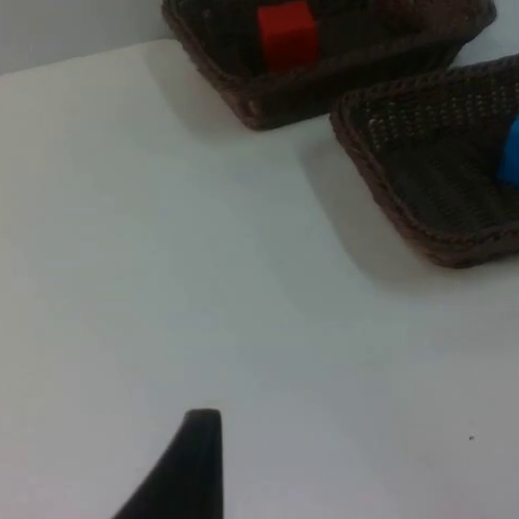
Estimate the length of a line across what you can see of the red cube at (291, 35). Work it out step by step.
Actual size ≈ 5.3 cm
Opposite edges: (261, 41), (316, 31)
Size in pixels = √((316 - 261)² + (41 - 31)²) = 56 px
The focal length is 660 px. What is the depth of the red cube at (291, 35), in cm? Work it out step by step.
Depth = focal length × actual size / size in pixels = 660 × 5.3 / 56 = 62.5 cm
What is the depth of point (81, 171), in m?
0.611
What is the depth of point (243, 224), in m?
0.557
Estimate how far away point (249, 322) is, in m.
0.490
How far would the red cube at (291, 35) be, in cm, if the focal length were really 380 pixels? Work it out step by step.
Depth = focal length × actual size / size in pixels = 380 × 5.3 / 56 = 36.0 cm
